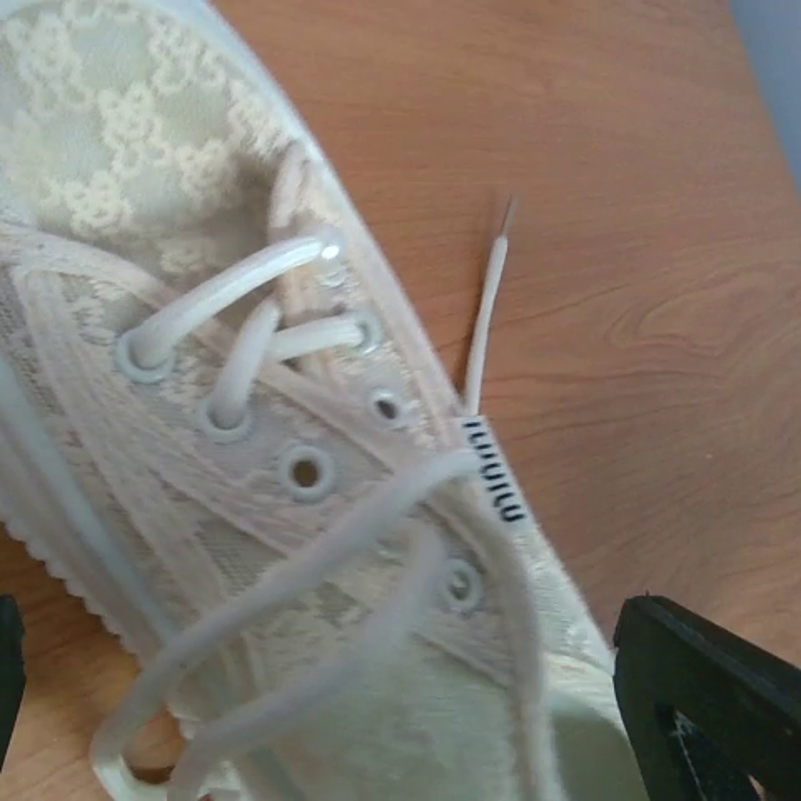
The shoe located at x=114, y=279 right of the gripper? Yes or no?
no

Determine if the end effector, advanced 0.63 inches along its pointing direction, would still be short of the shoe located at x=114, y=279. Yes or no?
yes

